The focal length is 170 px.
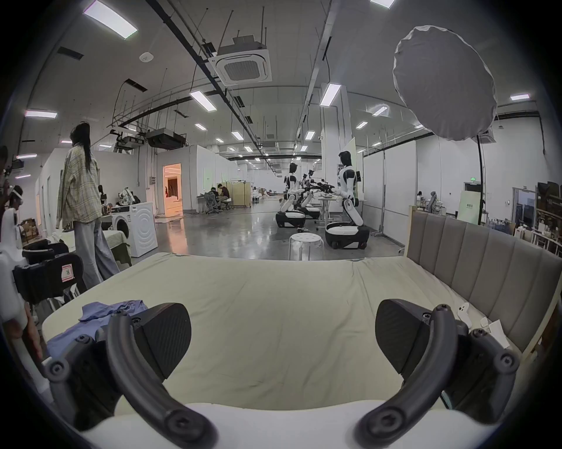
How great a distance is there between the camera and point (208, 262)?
1.034m

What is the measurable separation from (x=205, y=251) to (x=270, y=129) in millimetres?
7666

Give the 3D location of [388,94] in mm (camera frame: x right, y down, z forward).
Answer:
(4558, -5526, 4638)

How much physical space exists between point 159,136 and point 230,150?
364.2 cm

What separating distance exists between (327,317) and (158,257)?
4.004 ft

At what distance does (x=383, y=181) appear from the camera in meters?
2.978

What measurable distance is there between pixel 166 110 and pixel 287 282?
877.8cm

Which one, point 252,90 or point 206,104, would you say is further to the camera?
point 252,90

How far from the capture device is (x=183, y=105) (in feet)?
17.863

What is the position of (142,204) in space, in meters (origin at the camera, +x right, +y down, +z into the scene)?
(-2.259, -0.334, 2.102)

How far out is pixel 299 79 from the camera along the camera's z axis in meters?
4.579

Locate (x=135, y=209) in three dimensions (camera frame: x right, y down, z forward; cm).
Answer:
(-225.1, -23.8, 192.1)

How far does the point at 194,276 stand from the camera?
2.705 ft

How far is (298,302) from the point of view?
0.643 m

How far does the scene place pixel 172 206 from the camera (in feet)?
22.471

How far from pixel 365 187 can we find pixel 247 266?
3.899m

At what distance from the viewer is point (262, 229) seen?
4054mm

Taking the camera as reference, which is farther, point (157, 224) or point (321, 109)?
point (321, 109)

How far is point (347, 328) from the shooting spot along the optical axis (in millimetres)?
474

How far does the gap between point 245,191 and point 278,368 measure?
7686mm

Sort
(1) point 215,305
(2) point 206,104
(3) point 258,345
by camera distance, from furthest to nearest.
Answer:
(2) point 206,104, (1) point 215,305, (3) point 258,345

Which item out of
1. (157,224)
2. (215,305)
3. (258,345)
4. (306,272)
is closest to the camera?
(258,345)

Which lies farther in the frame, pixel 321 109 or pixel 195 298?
pixel 321 109
